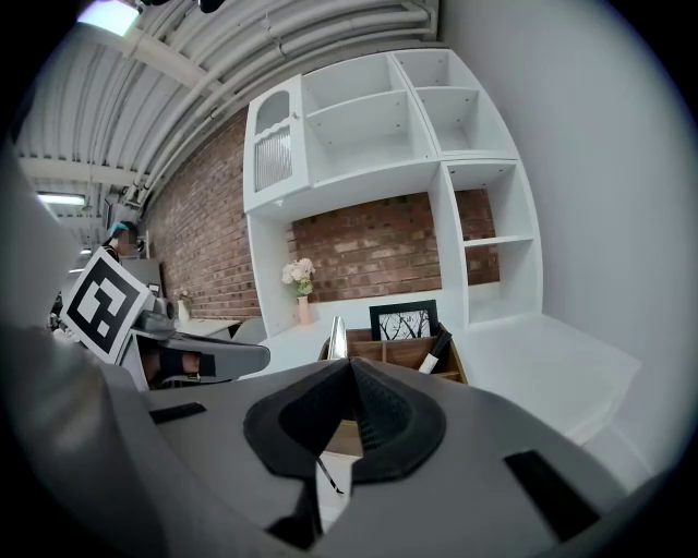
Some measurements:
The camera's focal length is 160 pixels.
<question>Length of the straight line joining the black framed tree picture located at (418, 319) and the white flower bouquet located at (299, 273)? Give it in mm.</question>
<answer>about 493mm</answer>
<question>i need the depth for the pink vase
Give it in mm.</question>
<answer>about 728mm</answer>
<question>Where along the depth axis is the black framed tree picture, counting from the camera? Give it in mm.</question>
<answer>about 259mm</answer>
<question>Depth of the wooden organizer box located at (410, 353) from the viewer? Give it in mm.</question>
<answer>about 223mm</answer>
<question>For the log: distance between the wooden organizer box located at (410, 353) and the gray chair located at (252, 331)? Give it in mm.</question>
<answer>about 917mm</answer>
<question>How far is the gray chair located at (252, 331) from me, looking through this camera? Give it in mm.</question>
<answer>about 839mm</answer>
